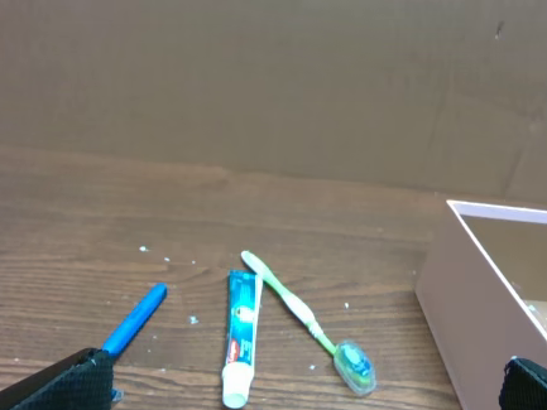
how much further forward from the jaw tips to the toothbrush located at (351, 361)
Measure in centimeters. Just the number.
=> 15.5
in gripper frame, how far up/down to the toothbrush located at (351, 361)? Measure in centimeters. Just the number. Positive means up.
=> -14.6
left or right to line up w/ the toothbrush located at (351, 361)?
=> right
